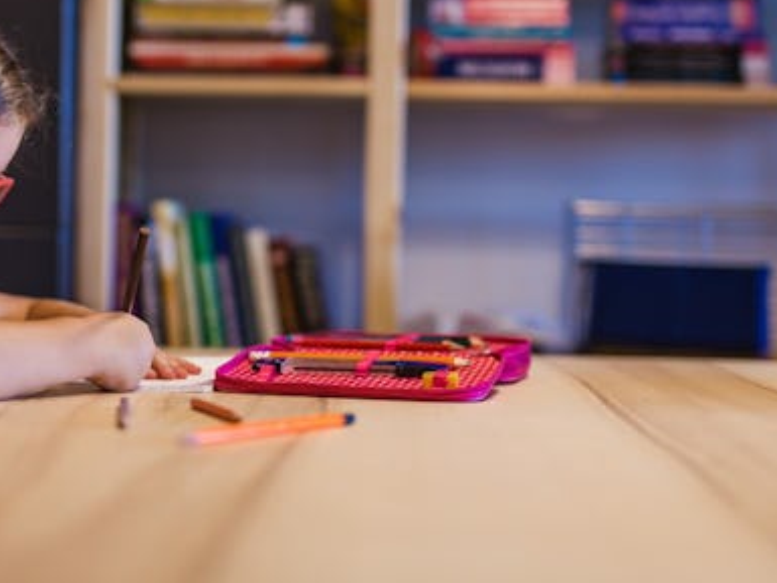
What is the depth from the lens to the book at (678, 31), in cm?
205.9
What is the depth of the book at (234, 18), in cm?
203.5
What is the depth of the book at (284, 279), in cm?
209.6
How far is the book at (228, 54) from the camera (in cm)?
202.7
